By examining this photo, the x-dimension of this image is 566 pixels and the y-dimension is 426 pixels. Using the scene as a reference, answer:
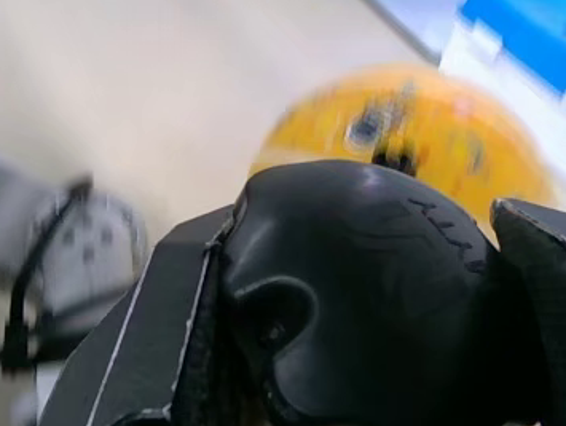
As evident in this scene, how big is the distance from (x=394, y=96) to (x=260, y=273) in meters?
0.224

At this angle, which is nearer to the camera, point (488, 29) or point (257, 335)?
point (257, 335)

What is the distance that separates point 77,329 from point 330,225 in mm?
223

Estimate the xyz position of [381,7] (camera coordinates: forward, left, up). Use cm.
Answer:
(70.5, -11.4, 23.7)

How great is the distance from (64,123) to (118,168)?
2.36 inches

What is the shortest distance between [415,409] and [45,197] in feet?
0.868

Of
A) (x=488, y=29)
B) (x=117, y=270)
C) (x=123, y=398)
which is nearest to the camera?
(x=123, y=398)

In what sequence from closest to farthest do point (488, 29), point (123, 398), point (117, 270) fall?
point (123, 398) → point (117, 270) → point (488, 29)

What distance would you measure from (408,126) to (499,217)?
185 mm

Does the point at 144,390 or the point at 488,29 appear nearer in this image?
the point at 144,390

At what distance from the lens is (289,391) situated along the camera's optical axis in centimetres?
6.8

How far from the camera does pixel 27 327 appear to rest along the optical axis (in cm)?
28.2

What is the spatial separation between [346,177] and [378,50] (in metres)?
0.591

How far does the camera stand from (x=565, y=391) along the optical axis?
0.070m

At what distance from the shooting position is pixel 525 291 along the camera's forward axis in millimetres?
79

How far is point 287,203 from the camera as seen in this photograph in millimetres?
76

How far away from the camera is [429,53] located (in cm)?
65.1

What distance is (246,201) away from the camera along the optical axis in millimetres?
82

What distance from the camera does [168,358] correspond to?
0.061 meters

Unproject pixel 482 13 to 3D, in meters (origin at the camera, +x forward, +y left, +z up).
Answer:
(0.571, -0.187, 0.187)

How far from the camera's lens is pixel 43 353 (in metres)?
0.271

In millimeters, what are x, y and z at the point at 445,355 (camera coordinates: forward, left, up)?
(70, -18, -16)
